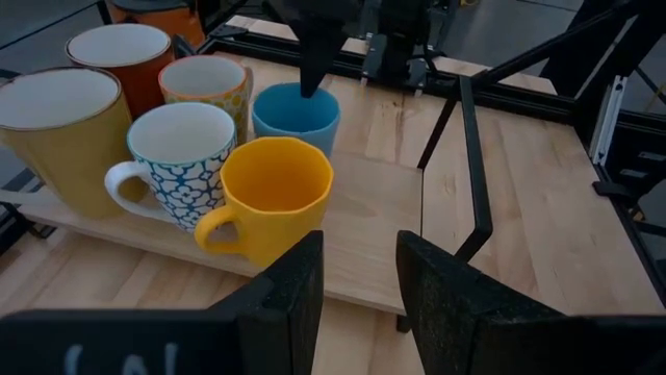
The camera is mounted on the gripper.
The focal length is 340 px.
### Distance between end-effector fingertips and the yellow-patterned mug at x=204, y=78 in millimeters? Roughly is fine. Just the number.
300

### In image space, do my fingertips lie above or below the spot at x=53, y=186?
Below.

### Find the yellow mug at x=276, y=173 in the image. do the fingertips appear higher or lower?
Lower.

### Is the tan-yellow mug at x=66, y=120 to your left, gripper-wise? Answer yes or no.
Yes.

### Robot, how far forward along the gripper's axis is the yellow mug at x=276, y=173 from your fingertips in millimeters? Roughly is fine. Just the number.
195

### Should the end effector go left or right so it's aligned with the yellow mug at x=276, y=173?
left

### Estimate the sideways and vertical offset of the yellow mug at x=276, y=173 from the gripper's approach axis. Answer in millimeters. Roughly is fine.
64 left, 33 down

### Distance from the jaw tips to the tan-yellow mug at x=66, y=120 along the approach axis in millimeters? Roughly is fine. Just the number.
163

